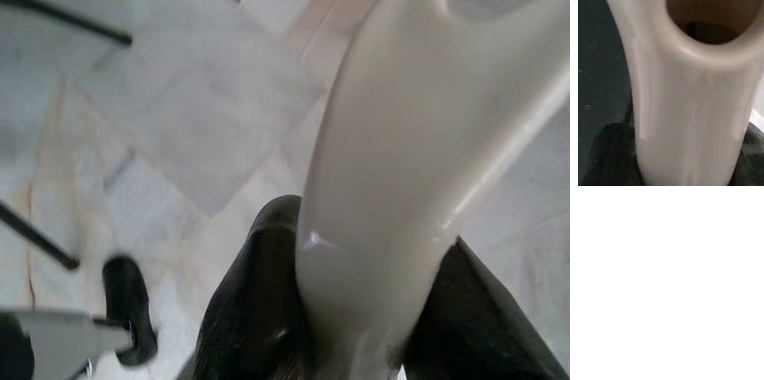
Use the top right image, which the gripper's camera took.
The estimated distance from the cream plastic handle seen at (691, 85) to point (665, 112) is 0.7 cm.
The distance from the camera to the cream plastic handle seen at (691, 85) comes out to 5.8 cm.
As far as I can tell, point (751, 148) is 7.8 cm from the camera.
